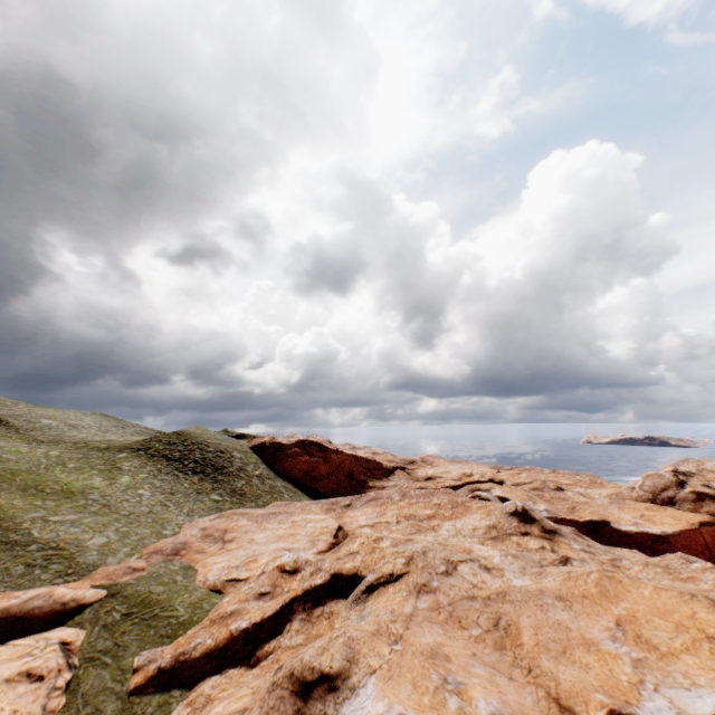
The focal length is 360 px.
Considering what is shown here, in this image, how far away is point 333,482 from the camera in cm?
5681

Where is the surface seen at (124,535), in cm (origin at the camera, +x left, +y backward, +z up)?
(1899, -2914, -1452)

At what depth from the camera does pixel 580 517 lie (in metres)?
42.6

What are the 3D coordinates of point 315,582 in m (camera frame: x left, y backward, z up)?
(2.69, -22.98, -14.47)

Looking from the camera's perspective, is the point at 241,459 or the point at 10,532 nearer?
the point at 10,532

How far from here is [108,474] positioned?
40719mm

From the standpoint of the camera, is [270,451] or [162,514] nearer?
[162,514]

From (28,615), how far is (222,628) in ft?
32.7

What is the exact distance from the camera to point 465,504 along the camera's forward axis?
42.6m

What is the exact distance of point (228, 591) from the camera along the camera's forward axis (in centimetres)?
2469

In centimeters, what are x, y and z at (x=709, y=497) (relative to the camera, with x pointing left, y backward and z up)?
(-5093, -5166, -2026)

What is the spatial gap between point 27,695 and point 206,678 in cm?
723

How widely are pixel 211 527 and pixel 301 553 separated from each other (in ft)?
37.7

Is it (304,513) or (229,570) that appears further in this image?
(304,513)

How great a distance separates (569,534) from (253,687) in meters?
31.3

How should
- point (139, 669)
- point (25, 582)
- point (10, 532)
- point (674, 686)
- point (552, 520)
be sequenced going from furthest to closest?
point (552, 520) > point (10, 532) > point (25, 582) > point (139, 669) > point (674, 686)

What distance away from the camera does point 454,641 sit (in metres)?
17.8

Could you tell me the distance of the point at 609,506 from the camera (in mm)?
48656

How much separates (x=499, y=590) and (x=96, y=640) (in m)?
23.3

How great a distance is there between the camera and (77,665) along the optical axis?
17797 millimetres

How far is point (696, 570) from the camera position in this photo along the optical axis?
26.8m

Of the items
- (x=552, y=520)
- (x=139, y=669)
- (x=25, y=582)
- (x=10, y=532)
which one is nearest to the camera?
(x=139, y=669)

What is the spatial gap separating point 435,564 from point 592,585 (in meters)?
9.30
